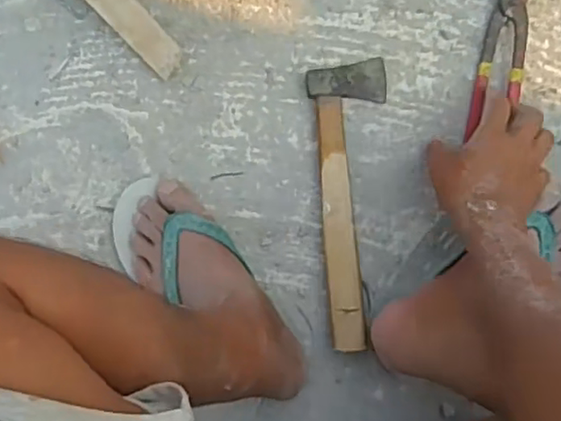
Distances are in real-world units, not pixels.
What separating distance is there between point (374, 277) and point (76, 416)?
0.45 meters

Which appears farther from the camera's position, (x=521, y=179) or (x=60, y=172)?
(x=60, y=172)

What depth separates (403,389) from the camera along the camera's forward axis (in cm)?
69.1

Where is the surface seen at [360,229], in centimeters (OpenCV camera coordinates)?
(8.7, 1.9, 69.4)

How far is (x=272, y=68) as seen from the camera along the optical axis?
694 millimetres

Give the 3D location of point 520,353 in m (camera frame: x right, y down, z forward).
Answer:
(0.162, 0.095, 0.450)

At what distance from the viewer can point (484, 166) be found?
22.71 inches

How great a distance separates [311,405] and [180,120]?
1.119 feet

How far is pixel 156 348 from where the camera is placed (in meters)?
0.41

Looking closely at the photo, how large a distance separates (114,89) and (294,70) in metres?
0.21

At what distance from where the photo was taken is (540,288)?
470mm

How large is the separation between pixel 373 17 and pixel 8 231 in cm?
48.6

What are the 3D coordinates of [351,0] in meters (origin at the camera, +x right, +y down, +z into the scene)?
(0.080, -0.238, 0.689)

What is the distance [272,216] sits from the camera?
0.70 m

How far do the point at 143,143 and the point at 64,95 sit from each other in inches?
4.48

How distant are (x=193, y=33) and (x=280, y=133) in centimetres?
15.6

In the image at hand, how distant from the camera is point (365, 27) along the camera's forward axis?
0.69 meters

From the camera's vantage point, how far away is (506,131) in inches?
23.89

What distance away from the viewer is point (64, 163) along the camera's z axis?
2.330ft

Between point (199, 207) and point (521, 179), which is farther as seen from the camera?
point (199, 207)
